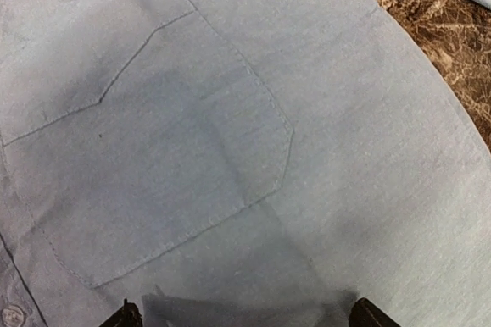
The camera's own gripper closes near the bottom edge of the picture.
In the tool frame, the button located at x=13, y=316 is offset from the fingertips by 108mm to the left, 15mm down and 6mm back.
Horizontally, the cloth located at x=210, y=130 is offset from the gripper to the left.
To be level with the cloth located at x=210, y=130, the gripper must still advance 36mm.
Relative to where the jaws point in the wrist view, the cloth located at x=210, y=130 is 56mm up.
